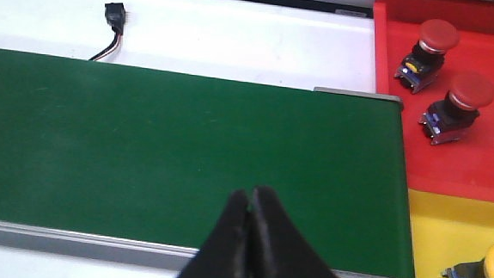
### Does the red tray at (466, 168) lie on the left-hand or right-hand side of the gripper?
right

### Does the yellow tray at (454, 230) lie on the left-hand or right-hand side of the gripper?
right

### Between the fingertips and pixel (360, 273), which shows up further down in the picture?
pixel (360, 273)

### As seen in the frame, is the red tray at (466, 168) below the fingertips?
no

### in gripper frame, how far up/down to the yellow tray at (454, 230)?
16.2 cm down

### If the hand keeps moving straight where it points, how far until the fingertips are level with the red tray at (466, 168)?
~26.6 cm

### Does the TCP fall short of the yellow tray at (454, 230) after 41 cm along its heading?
no

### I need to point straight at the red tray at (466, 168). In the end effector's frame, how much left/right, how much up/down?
20.4 cm right and 12.8 cm down

